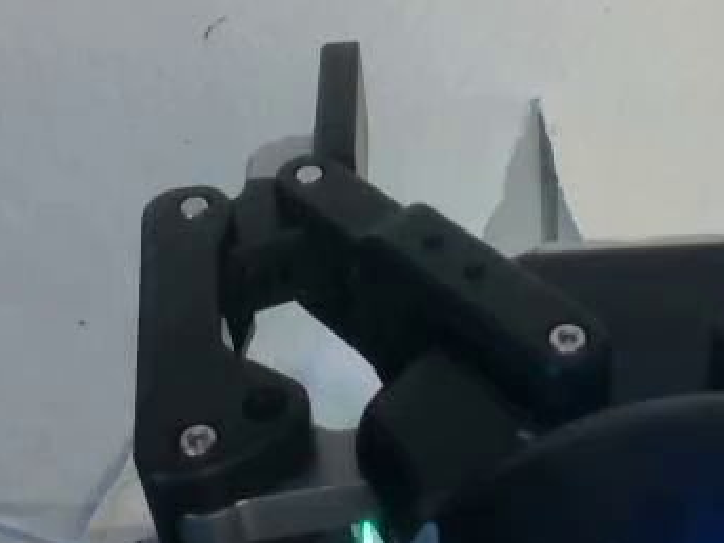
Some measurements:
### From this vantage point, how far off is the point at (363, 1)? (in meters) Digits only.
0.576

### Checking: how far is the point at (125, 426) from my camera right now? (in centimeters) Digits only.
78.5

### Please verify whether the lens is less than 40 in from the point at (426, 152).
yes

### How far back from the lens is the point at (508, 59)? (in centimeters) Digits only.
59.6

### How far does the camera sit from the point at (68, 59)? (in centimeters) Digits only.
60.3

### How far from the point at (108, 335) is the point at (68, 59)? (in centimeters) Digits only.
18.6

